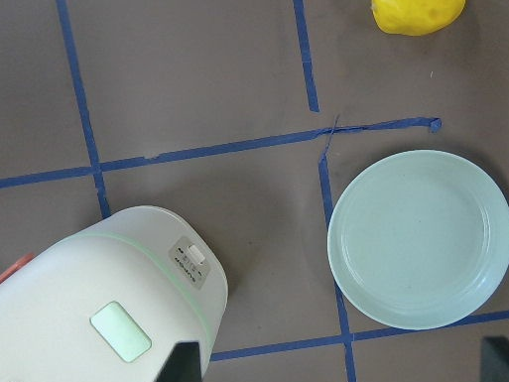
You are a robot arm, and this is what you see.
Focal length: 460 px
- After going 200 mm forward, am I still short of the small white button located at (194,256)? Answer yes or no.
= Yes.
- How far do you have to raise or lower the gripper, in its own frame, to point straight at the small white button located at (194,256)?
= Down 36 mm.
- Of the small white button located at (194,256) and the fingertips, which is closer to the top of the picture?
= The small white button located at (194,256).
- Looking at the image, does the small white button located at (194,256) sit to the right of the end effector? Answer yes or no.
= No.
